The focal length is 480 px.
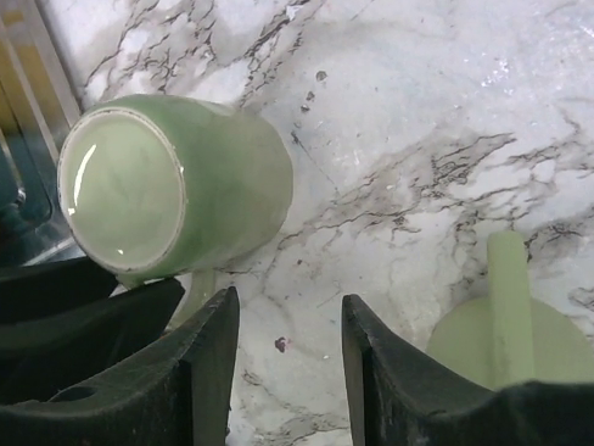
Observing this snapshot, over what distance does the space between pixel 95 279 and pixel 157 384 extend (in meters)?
0.181

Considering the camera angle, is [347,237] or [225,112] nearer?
[225,112]

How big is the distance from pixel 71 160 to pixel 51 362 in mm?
86

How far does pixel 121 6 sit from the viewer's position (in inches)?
11.83

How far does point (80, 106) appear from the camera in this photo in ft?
1.061

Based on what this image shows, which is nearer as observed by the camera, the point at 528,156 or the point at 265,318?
the point at 528,156

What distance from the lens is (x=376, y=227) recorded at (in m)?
0.254

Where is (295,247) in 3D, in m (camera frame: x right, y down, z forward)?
(-0.001, 0.015, 0.274)

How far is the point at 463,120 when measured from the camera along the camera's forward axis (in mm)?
230

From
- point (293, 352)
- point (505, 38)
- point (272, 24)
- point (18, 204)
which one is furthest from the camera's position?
point (18, 204)

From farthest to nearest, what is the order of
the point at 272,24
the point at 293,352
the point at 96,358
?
the point at 293,352, the point at 272,24, the point at 96,358

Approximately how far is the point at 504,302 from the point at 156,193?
14.0 cm

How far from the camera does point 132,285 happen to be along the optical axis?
0.738 feet

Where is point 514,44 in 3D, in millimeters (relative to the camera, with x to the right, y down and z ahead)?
(99, -81, 217)

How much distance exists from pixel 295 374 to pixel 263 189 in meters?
0.118

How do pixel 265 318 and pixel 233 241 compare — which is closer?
pixel 233 241

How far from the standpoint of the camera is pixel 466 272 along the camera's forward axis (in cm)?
23.8

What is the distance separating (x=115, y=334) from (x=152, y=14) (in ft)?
0.638

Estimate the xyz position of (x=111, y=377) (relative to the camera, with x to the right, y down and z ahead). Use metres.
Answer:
(-0.034, 0.028, 0.086)

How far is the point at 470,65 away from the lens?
226 mm

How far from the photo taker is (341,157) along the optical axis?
257mm

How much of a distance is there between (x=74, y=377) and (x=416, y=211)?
0.174 meters

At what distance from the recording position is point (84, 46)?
0.316 meters
